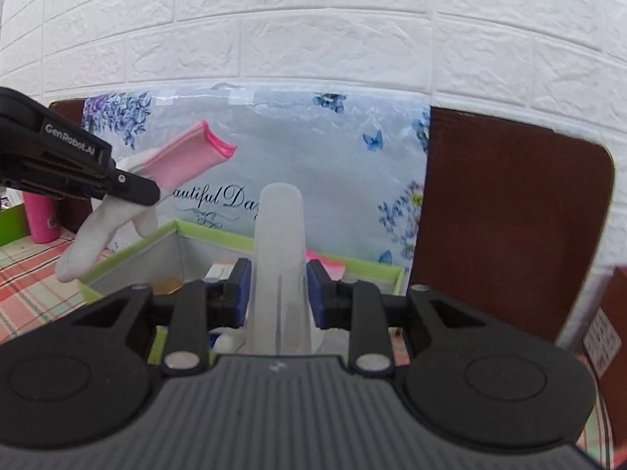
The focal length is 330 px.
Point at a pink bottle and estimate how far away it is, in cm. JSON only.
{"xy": [40, 211], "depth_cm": 49.9}
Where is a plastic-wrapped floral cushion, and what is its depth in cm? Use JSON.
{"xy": [353, 149], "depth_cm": 29.6}
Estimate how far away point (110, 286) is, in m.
0.304
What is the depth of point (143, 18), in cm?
38.3
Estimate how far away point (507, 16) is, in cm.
21.8
